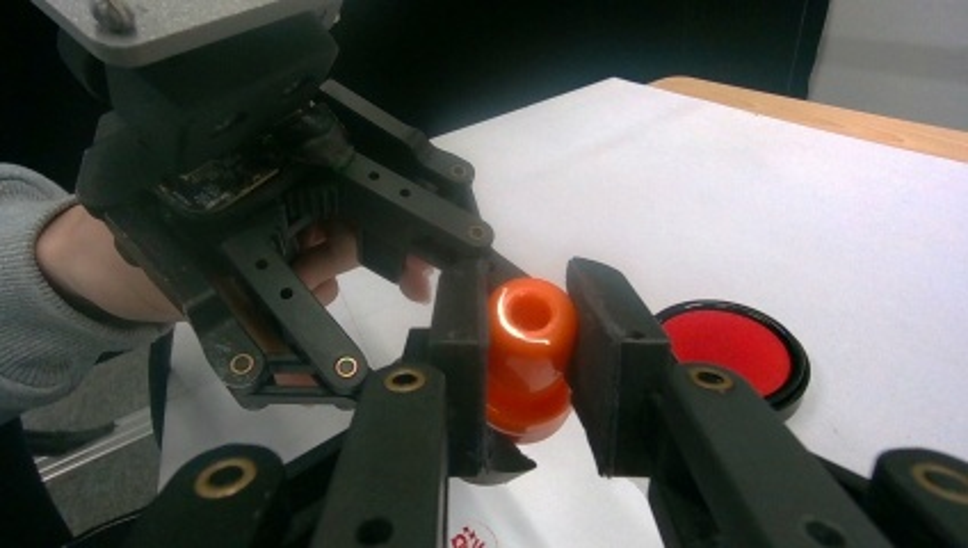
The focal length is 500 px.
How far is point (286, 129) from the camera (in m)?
0.128
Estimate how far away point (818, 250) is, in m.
0.278
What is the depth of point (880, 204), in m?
0.304
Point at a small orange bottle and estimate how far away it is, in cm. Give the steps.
Pixel: (533, 313)
Edges: (529, 442), (533, 280)
Size in pixels = √((533 - 529)² + (442 - 280)²) = 162 px
Real size ≈ 3.1 cm
Depth = focal length · real size / size in pixels = 500 · 3.1 / 162 = 9.6 cm
